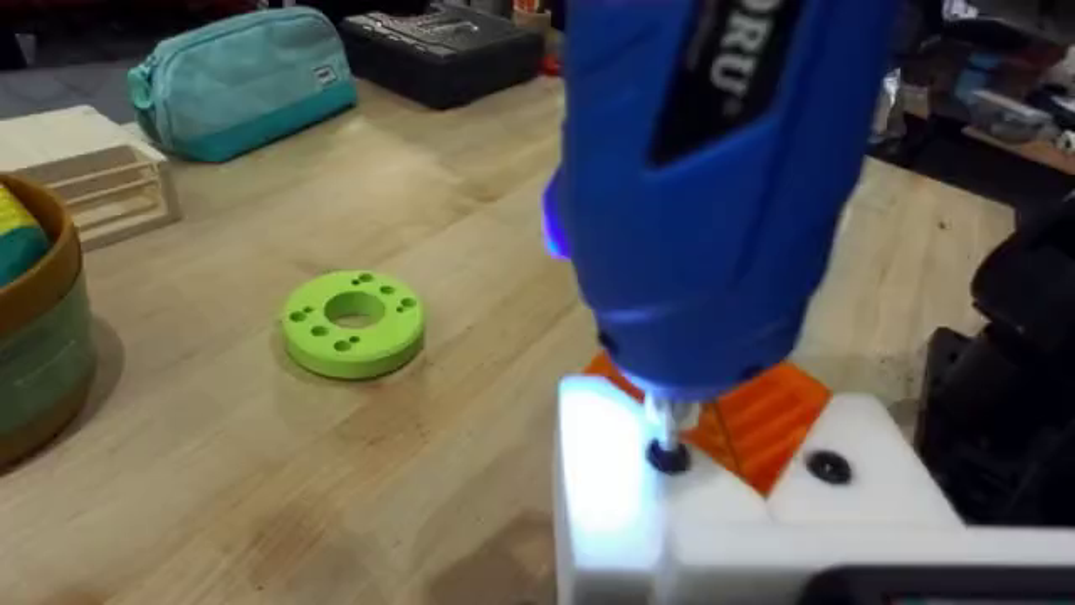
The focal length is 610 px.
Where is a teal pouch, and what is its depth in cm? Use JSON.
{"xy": [241, 81], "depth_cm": 54.5}
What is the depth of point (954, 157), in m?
1.536
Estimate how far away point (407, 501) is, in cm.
31.4
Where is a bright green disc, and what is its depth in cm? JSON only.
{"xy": [353, 321], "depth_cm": 40.8}
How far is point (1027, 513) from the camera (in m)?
0.342
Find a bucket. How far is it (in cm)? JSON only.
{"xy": [46, 345], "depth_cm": 27.6}
